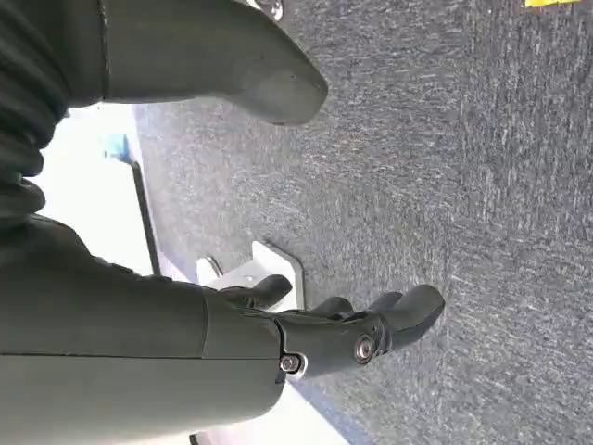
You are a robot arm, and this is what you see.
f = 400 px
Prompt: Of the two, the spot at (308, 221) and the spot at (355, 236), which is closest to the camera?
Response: the spot at (355, 236)

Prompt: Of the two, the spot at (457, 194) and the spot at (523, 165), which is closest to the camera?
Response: the spot at (523, 165)

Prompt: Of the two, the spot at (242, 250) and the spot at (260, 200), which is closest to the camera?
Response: the spot at (260, 200)

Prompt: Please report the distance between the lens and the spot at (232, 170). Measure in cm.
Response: 143 centimeters

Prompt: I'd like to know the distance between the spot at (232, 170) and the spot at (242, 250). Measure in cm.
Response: 31 centimeters

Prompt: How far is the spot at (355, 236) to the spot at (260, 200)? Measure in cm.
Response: 46 centimeters

